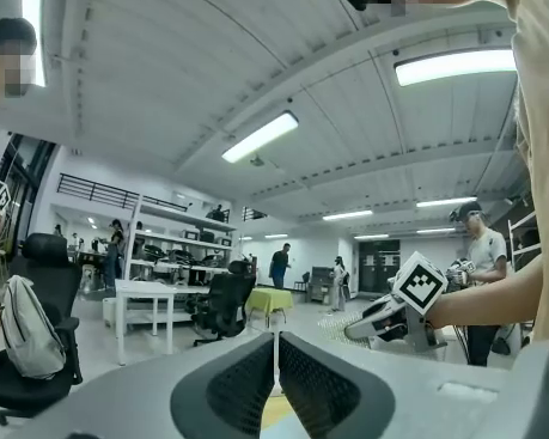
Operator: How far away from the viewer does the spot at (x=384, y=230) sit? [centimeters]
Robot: 568.0 cm
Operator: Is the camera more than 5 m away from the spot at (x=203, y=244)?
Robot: Nope
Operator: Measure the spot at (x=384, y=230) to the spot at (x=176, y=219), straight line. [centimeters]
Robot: 621.1 cm
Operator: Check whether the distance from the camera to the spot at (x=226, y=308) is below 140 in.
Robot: Yep
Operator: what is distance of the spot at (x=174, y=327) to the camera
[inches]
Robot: 100.7 in
